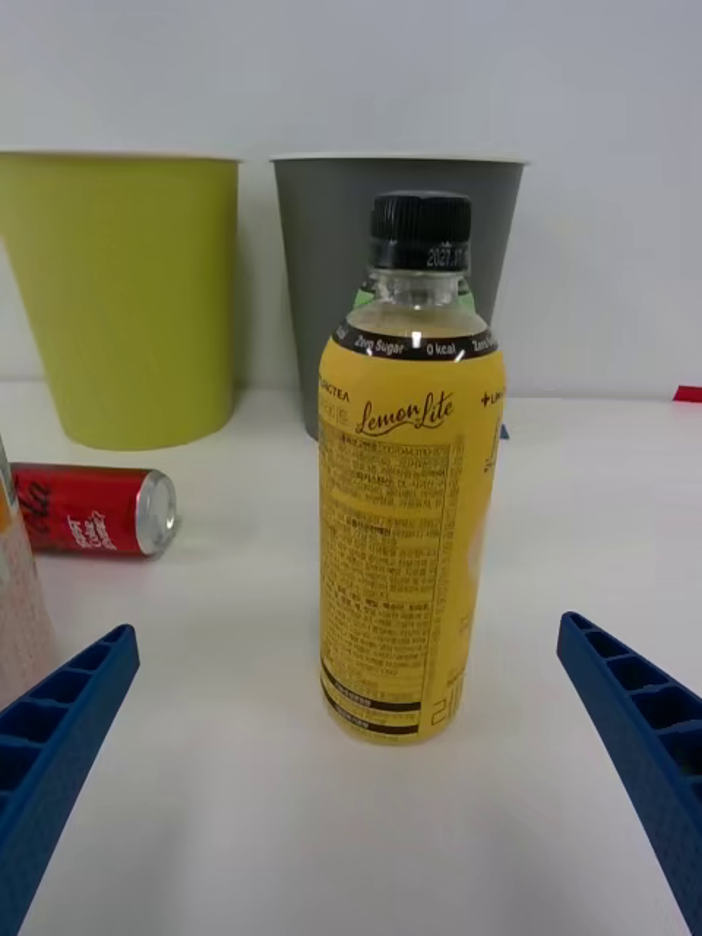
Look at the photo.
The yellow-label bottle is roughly 2.3 inches across.
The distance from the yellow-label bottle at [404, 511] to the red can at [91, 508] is 8.9 inches.
